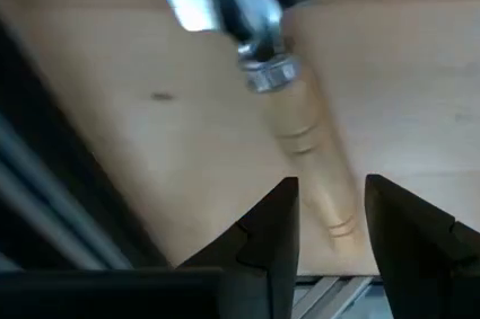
From where the picture was taken, the wooden handle located at (x=315, y=161) is about 12 cm away.
